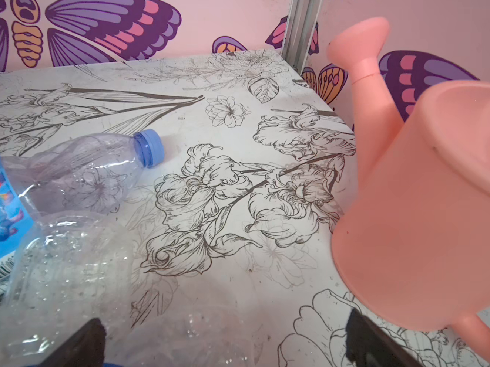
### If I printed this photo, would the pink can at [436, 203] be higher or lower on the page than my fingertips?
In the photo, the pink can at [436, 203] appears higher than the fingertips.

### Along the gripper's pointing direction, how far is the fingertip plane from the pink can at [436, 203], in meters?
Approximately 0.038 m.

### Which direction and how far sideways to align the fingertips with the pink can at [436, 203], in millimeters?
94 mm to the right, more or less.

